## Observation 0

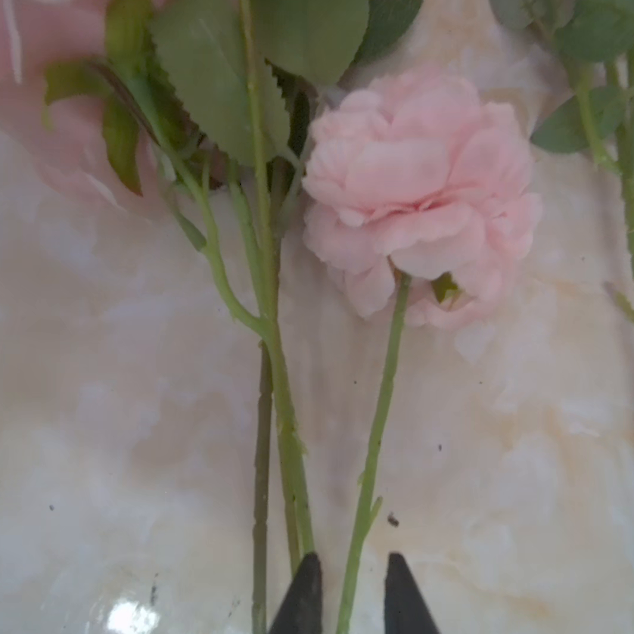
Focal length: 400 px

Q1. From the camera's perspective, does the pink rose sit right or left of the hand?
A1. right

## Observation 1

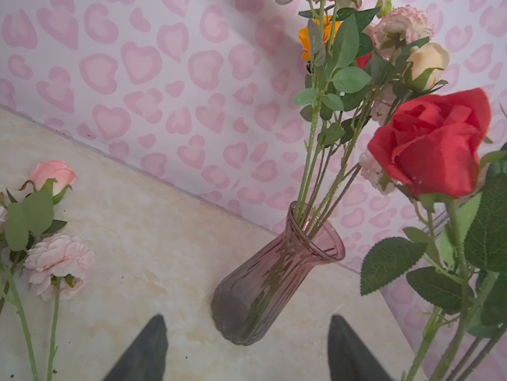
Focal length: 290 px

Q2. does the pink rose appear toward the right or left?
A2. left

